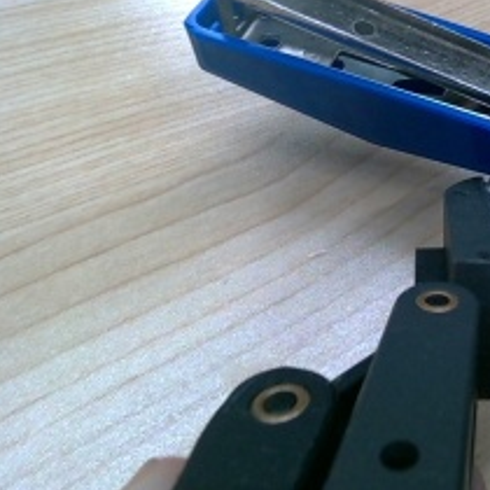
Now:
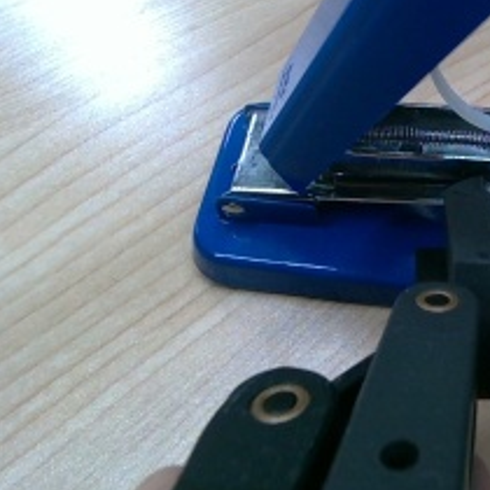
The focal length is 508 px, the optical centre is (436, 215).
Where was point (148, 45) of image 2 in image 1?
hidden
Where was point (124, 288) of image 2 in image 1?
hidden
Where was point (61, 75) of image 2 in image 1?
hidden
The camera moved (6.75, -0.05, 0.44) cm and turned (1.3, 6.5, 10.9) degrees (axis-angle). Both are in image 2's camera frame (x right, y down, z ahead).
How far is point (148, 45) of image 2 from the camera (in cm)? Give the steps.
Same point in image 1: hidden, so can't triangulate
Depth ≈ 15.3 cm
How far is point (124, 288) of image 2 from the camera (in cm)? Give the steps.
Same point in image 1: hidden, so can't triangulate
Depth ≈ 11.0 cm
